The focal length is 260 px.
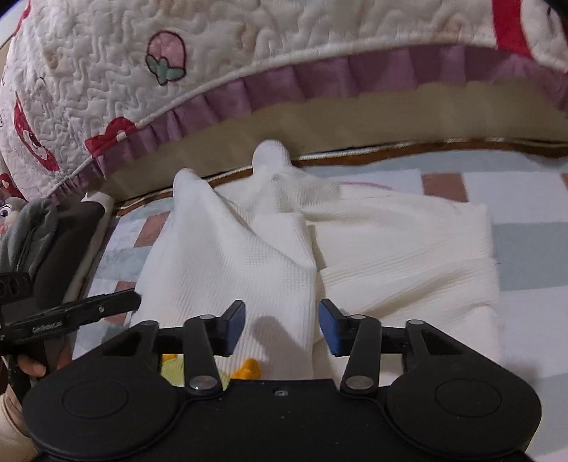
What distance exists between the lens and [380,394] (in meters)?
0.053

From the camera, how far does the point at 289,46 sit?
0.202m

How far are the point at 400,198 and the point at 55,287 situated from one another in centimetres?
56.2

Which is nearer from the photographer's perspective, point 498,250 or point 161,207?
point 498,250

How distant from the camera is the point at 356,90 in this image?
0.221 meters

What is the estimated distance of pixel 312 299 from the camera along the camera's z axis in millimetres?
181

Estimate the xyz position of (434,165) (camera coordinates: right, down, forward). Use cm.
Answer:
(16.4, -8.7, 23.9)

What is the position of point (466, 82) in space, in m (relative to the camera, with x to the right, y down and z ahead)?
(0.183, -0.162, 0.176)

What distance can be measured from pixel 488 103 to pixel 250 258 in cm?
29.2

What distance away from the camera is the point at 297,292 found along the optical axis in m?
0.187

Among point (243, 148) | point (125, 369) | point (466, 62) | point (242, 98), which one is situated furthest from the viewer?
point (243, 148)

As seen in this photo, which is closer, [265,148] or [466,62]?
[466,62]

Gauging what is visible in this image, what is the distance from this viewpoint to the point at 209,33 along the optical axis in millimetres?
200

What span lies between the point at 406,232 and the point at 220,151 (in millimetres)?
276

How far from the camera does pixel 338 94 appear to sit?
0.766 ft

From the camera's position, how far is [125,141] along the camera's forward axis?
1.164 feet

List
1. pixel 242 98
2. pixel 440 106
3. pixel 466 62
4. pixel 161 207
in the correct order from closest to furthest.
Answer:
1. pixel 466 62
2. pixel 440 106
3. pixel 242 98
4. pixel 161 207

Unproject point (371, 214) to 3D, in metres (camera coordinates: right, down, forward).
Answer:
(0.082, -0.030, 0.230)

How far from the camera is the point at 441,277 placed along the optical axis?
0.155m

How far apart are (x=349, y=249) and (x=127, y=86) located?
13.83 inches

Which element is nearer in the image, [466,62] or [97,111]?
[466,62]

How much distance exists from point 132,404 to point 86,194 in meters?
0.638

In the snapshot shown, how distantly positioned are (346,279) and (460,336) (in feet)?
0.303
